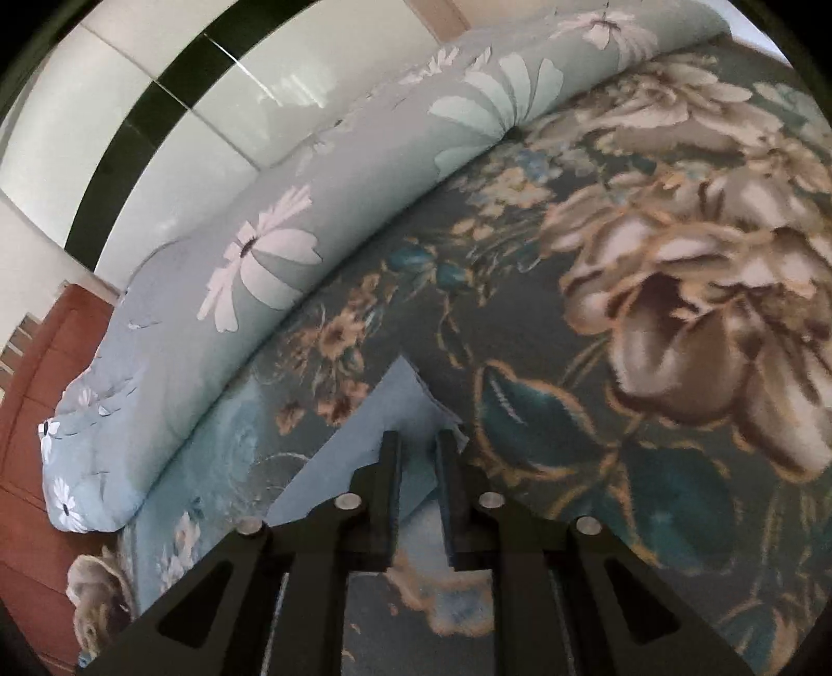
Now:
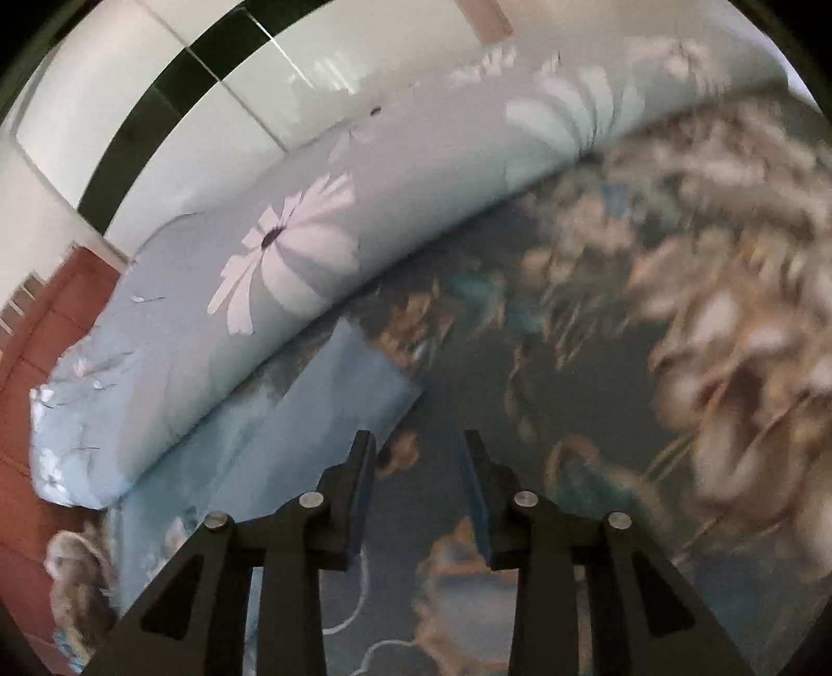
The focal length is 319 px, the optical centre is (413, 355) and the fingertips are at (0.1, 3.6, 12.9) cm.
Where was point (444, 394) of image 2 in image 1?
[390, 346]
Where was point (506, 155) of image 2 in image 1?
[435, 145]
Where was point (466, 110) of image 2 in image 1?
[403, 113]
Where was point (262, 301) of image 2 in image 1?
[244, 301]
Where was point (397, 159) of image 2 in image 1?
[346, 165]
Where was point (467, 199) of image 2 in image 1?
[407, 189]
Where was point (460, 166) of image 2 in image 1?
[399, 161]
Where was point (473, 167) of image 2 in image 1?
[408, 160]
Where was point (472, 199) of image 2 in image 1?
[411, 187]
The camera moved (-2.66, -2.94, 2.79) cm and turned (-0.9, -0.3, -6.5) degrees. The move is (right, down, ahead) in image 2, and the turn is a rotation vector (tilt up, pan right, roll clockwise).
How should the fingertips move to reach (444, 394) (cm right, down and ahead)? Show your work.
In image 1: (390, 346)
Lens distortion: small
Corrected for the turn = (390, 346) rotated by (0.9, 0.3, 6.5) degrees = (393, 339)
Shift in y = 339 - 394 = -55 px
Pixels from centre = 339 - 355 = -16 px
Depth = (focal length · move down - pixels from centre · move ahead) / shift = (319 · (-2.94) - (-16) · 2.79) / (-55) = (-937.86 - (-44.64)) / (-55) = -893.22 / (-55) = 16.2 cm
Right of the camera = (x - centre x) · depth / focal length = (444 - 413) · 16.2 / 319 = 1.6 cm
Down from the camera = (y - centre y) · depth / focal length = (394 - 355) · 16.2 / 319 = 2.0 cm
From the fingertips = (right, down, depth) - fingertips = (1.6, 2.0, 16.2) - (0.1, 3.6, 12.9) = (1.5, -1.6, 3.3) cm
Between the fingers? no
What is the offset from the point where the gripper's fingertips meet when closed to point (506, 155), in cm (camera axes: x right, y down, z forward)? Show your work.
In image 1: (435, 145)
Lens distortion: too large to triangulate
Depth ≈ 18.0 cm
Right of the camera ≈ 6.4 cm
Down from the camera ≈ -13.7 cm
From the fingertips = (right, down, depth) - fingertips = (6.4, -13.7, 18.0) - (0.1, 3.6, 12.9) = (6.3, -17.3, 5.1) cm
Between the fingers? no
